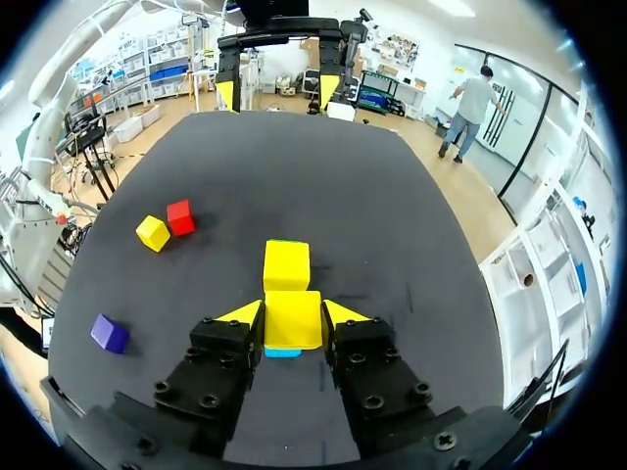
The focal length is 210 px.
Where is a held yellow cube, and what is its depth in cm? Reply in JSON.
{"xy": [292, 317], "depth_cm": 9.9}
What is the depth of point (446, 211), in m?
0.34
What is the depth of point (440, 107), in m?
3.37
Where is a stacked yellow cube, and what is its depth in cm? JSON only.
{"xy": [288, 265], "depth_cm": 13.5}
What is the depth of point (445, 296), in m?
0.22
